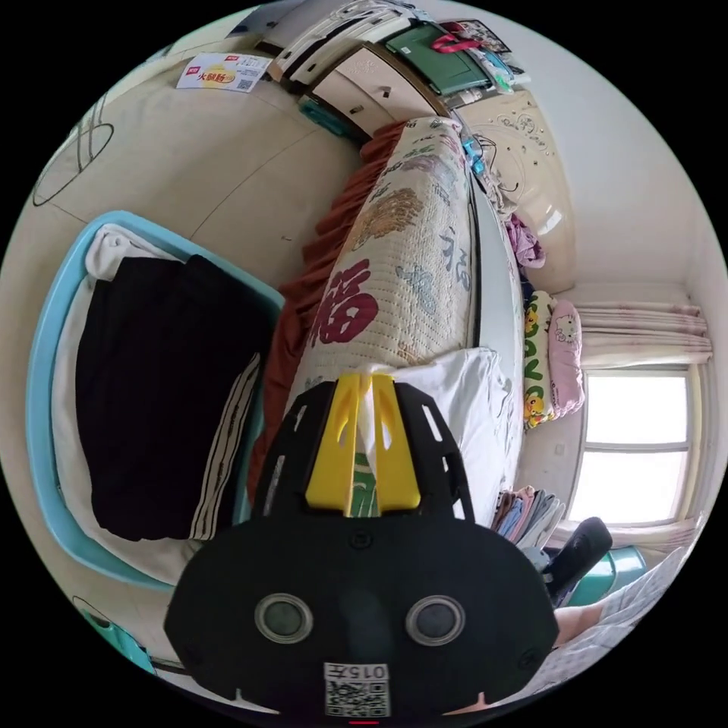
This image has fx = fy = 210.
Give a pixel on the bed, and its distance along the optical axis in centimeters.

(489, 273), 43 cm

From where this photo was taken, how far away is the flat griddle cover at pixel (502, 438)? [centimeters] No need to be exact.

not found

